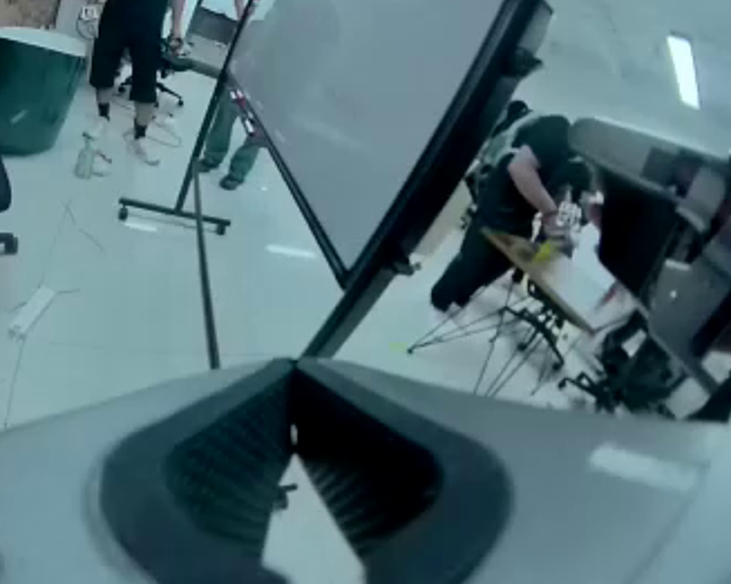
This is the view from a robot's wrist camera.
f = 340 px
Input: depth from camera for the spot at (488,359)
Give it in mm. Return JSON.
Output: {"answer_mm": 1949}
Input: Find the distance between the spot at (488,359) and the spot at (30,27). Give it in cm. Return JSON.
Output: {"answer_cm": 310.3}
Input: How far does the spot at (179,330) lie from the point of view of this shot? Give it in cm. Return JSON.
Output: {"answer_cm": 102.4}
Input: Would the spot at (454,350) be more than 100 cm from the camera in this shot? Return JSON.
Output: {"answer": true}
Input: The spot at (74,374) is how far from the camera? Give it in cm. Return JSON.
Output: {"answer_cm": 70.8}
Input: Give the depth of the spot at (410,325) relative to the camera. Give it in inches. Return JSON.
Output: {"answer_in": 71.7}
